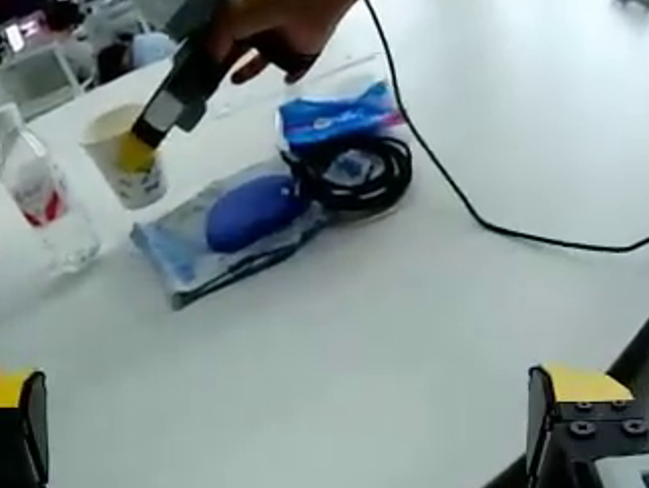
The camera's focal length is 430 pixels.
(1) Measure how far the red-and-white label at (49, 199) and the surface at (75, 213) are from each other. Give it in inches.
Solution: 1.2 inches
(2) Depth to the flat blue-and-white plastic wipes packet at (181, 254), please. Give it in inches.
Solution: 14.0 inches
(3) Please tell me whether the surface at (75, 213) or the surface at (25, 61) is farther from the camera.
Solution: The surface at (25, 61)
